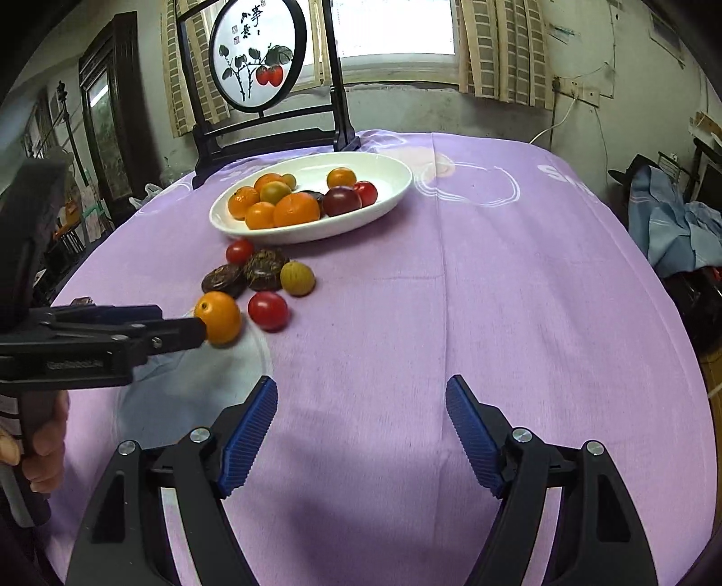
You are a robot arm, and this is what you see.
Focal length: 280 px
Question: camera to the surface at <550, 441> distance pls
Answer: Approx. 11.5 cm

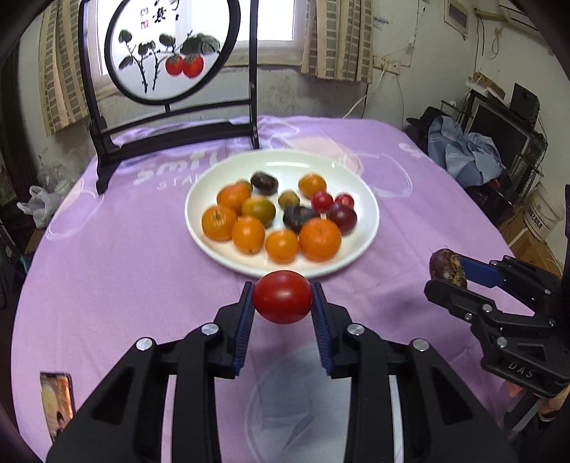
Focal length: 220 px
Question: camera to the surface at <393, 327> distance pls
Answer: Approx. 19.7 cm

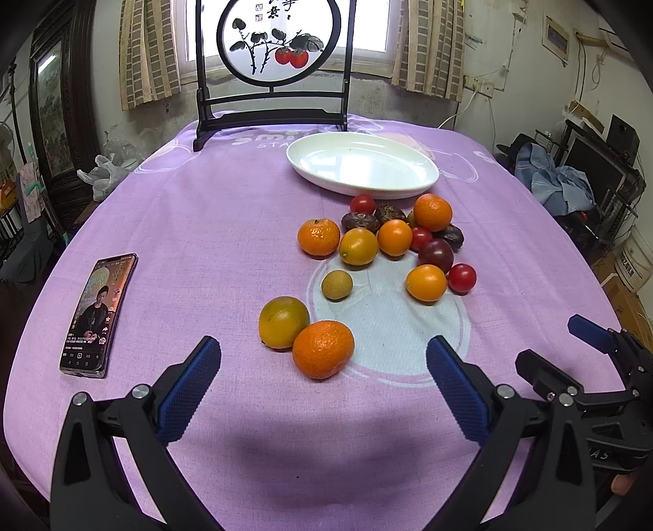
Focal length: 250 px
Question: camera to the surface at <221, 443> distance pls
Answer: Approx. 13.4 cm

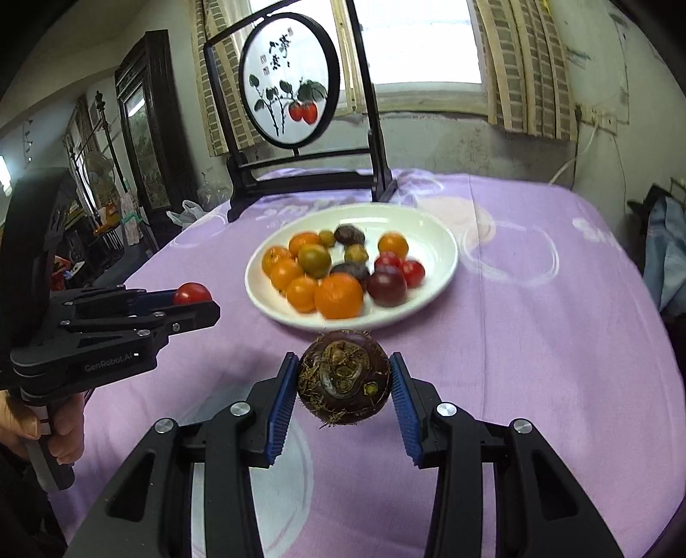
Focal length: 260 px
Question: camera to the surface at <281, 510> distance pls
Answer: Approx. 13.5 cm

